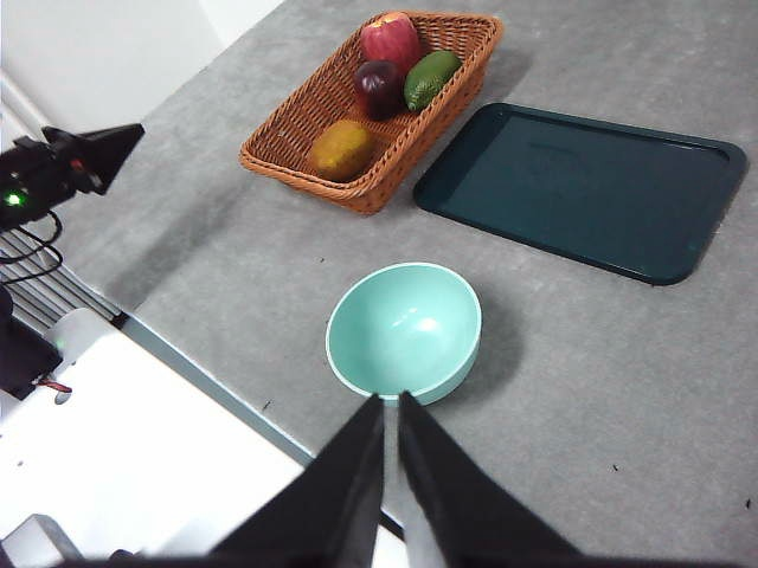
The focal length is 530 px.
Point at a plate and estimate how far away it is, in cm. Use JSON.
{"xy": [580, 191], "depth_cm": 49.3}
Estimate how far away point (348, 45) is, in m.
0.657
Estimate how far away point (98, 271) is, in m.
0.634
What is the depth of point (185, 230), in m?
0.635
